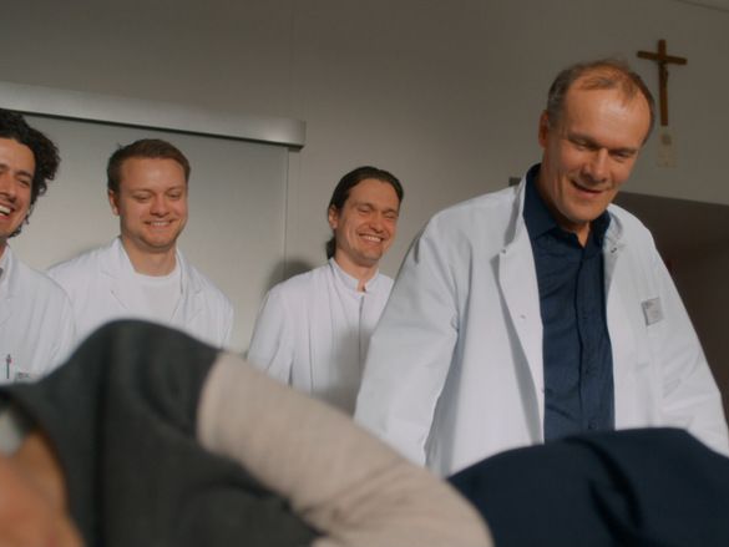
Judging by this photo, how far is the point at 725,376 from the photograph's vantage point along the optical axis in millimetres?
4108

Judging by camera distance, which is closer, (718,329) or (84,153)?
(84,153)

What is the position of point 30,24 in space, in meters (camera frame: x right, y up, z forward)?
(-0.99, 0.74, 2.82)

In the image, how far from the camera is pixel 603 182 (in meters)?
1.62

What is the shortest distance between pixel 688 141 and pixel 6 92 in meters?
2.41

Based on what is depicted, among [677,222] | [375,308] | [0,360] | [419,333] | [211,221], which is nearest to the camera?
[419,333]

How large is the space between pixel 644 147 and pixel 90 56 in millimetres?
1973

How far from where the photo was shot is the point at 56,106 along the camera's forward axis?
2.76 metres

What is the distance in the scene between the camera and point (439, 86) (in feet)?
10.6

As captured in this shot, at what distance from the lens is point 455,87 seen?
3.24 meters

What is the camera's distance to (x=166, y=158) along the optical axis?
230 cm

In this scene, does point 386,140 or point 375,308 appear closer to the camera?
point 375,308

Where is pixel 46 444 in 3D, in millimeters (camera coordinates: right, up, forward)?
(-271, -146, 809)

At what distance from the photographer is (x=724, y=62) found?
144 inches

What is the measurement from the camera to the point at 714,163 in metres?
3.57

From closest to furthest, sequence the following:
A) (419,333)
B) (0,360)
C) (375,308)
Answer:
(419,333), (0,360), (375,308)

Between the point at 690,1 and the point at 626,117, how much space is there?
237 centimetres

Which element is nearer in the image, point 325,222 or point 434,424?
point 434,424

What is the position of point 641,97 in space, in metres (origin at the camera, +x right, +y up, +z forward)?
(0.48, 0.31, 1.61)

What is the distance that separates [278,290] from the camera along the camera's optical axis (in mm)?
2398

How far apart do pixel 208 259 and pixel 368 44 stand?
927 mm

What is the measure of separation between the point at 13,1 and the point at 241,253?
3.27 feet

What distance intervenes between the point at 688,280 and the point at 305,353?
267cm
